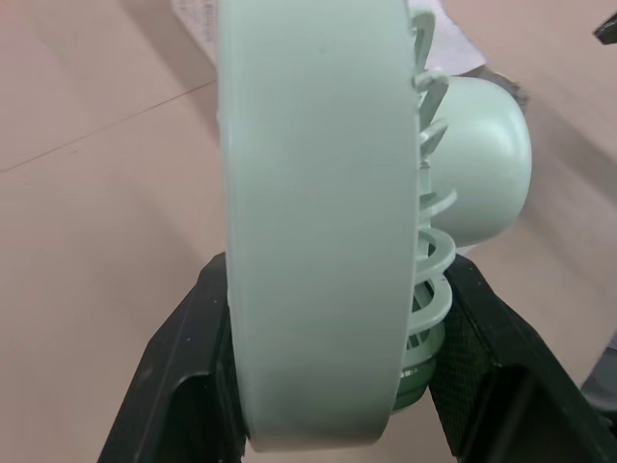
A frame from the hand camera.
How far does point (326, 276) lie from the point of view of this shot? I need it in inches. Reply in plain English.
Point (326, 276) is at a depth of 2 in.
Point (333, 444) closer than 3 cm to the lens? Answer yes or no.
No.
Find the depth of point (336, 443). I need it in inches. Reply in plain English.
The distance between the lens and point (336, 443) is 3 in.
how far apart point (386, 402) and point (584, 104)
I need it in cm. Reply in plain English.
The estimated distance from point (584, 104) to point (386, 402) is 50 cm.
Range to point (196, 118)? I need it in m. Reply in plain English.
The depth of point (196, 118) is 0.32 m.
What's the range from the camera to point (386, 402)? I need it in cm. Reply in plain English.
Seen from the camera, point (386, 402) lies at a depth of 6 cm.
